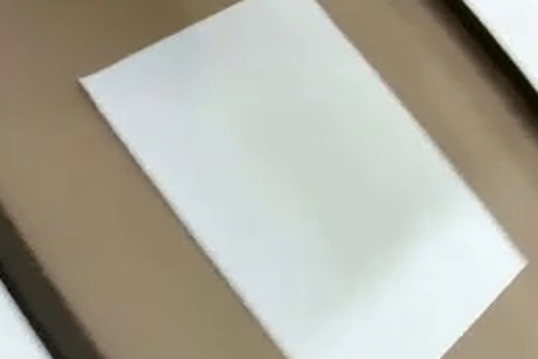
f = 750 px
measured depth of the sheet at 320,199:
20 inches
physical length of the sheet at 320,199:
11 inches
